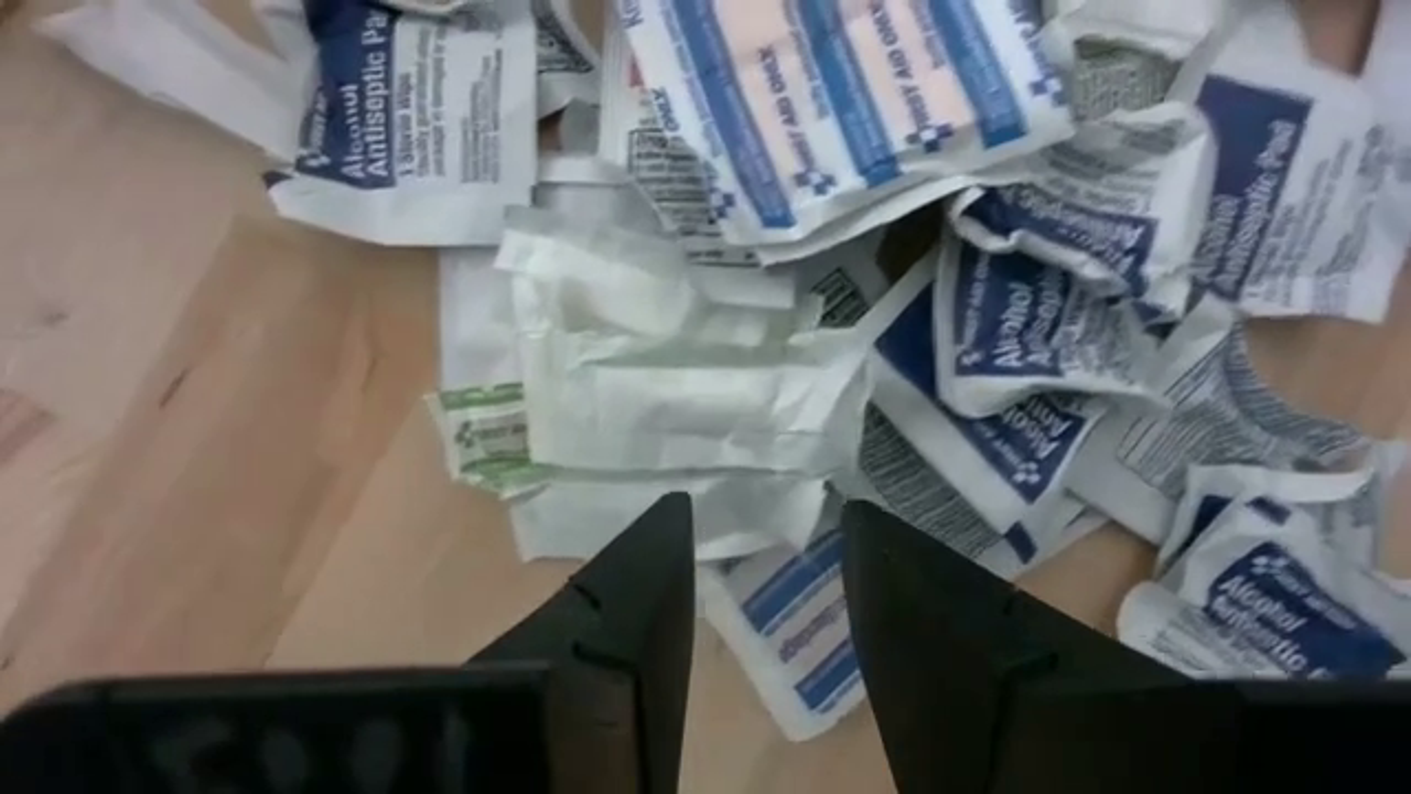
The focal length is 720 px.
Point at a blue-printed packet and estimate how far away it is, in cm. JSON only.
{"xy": [1266, 607], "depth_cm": 12.9}
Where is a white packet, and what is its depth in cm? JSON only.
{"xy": [408, 175], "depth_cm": 12.0}
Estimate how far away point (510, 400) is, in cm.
12.3
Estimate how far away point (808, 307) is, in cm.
11.6
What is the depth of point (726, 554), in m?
0.126
